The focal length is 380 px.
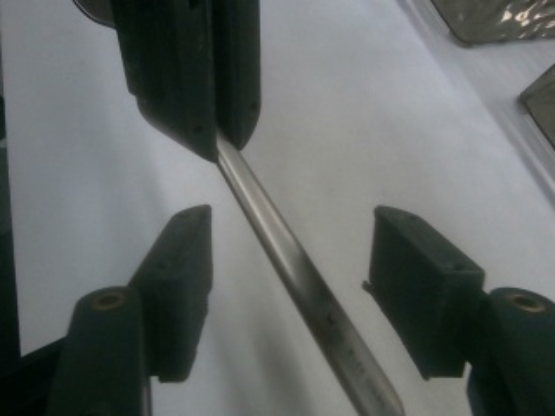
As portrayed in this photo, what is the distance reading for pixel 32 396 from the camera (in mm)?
58

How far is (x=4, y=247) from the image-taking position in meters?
0.183

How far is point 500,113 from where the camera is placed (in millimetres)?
229

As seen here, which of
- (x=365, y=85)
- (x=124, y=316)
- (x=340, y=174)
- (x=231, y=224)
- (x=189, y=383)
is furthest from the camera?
(x=365, y=85)

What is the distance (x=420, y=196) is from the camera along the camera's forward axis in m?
0.190

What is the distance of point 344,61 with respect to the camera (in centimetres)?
22.1

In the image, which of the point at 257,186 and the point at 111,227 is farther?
the point at 111,227

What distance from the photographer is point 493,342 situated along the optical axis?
0.062m

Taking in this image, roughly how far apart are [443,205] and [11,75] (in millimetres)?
217

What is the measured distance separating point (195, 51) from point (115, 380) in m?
0.064

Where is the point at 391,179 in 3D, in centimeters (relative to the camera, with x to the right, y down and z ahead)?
(5.6, -1.4, 19.1)

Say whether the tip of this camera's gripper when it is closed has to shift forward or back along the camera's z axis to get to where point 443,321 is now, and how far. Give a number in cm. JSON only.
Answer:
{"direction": "back", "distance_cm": 4.0}

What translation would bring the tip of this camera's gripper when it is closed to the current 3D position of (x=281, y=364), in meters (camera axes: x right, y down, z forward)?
(-0.001, 0.053, 0.030)

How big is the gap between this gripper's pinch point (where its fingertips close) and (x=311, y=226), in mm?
59

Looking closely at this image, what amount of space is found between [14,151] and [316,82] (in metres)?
0.151

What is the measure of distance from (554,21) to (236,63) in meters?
0.271

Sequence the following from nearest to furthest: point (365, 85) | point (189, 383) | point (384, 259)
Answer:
point (384, 259) → point (189, 383) → point (365, 85)

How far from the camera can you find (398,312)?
0.087m

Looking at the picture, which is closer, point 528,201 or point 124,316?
point 124,316

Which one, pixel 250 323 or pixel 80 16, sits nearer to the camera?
pixel 250 323

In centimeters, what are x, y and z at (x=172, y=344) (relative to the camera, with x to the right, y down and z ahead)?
(-2.0, 2.6, 7.0)

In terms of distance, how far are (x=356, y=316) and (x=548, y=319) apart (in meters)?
0.099

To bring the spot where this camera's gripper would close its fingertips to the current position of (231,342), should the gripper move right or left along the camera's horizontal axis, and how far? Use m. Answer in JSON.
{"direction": "left", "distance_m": 0.020}

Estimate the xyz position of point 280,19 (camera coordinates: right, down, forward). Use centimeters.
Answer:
(0.1, -11.2, 22.4)

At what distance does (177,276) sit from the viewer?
0.069 metres

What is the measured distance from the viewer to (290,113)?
195 mm

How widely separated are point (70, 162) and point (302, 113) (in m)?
0.114
